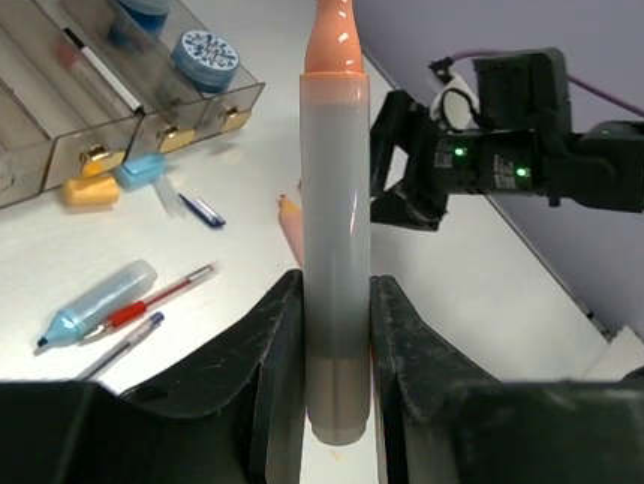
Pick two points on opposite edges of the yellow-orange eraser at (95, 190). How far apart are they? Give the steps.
Actual span ≈ 4.1 cm
Edge pixels: (65, 195), (118, 188)
Span in pixels = √((118 − 65)² + (195 − 188)²) = 53 px
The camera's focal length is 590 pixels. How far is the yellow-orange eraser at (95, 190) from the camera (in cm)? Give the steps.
Depth = focal length × actual span ÷ span in pixels = 590 × 4.1 ÷ 53 = 45.6 cm
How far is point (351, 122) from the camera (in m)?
0.119
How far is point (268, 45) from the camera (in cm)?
77.7
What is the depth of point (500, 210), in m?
0.851
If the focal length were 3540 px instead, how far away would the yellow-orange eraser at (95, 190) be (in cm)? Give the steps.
Depth = focal length × actual span ÷ span in pixels = 3540 × 4.1 ÷ 53 = 273.8 cm
